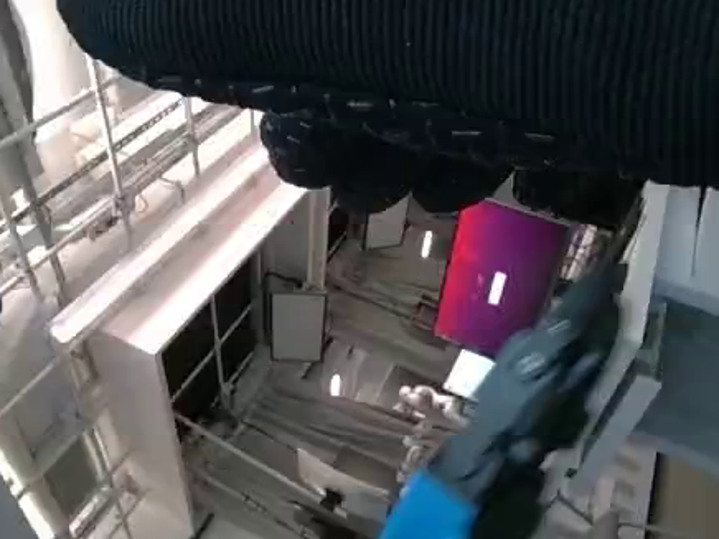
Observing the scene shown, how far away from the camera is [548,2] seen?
0.069 m

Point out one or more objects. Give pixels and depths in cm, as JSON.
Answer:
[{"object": "glove", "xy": [505, 30], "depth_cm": 7.1}]

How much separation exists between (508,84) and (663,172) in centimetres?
1.9

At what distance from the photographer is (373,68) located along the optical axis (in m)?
0.078

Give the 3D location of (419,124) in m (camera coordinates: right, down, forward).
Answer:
(0.007, -0.018, 0.081)

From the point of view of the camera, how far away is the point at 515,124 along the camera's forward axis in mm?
76

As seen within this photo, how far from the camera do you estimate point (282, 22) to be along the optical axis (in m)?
0.079

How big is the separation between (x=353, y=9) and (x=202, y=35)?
2.0 centimetres

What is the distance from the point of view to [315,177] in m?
0.110

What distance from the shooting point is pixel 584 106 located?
71 millimetres

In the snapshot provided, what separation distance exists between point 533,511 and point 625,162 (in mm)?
184

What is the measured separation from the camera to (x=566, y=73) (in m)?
0.070

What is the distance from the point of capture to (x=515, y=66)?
72 millimetres

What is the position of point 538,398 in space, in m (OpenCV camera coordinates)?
(0.059, 0.042, 0.217)
